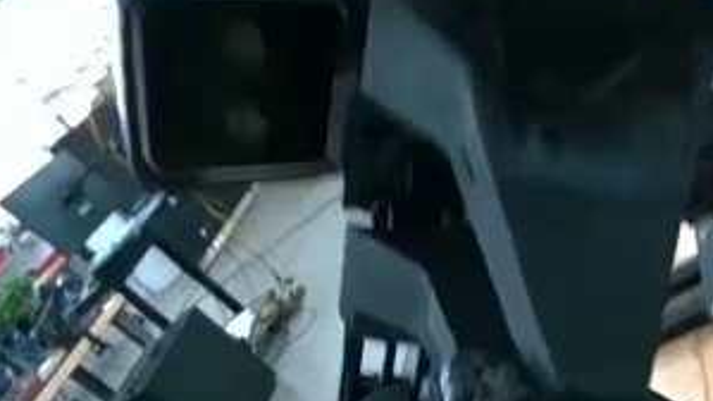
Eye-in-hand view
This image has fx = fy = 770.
Q: Give me the range from the camera to the surface at <301, 120>. I need it in centimeters.
A: That's 18.4 centimeters.
Q: Give me the range from the camera to the surface at <170, 91>. I need it in centimeters.
A: That's 17.3 centimeters.
Q: Give me the range from the camera to the surface at <561, 53>. I need it in centimeters.
A: That's 12.4 centimeters.
Q: Give me the range from the camera to the surface at <540, 268>. I need it in centimeters.
A: That's 9.3 centimeters.
Q: Give me the range from the camera to the surface at <482, 17>. I need it in centimeters.
A: That's 12.7 centimeters.
Q: Give me the range from the camera to the surface at <215, 375>. I need it in centimeters.
A: That's 382.4 centimeters.
Q: How far is the surface at <215, 375> to the surface at <230, 258>? I need it in centimeters.
A: Around 156.1 centimeters, point to point.
Q: If I'm looking through this camera, how far away is the surface at <230, 258>? I need it in centimeters.
A: Close to 530.9 centimeters.
